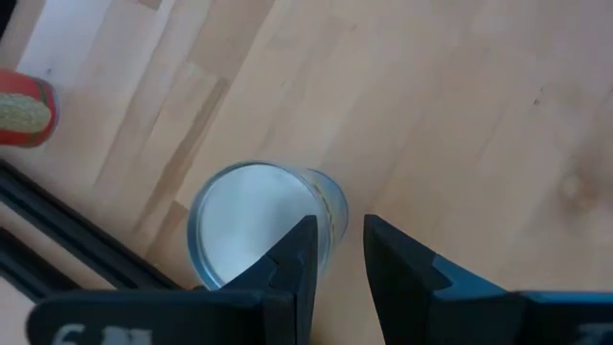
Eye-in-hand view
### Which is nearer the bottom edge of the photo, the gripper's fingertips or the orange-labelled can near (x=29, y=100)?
the gripper's fingertips

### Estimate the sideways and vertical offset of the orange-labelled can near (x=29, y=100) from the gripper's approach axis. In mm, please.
245 mm to the left, 27 mm up

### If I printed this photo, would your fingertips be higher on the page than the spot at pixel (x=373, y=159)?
no

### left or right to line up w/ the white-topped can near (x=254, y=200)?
left

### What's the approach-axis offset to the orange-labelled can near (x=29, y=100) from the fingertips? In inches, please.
6.5 in

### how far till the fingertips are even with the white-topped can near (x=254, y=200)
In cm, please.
2.8 cm

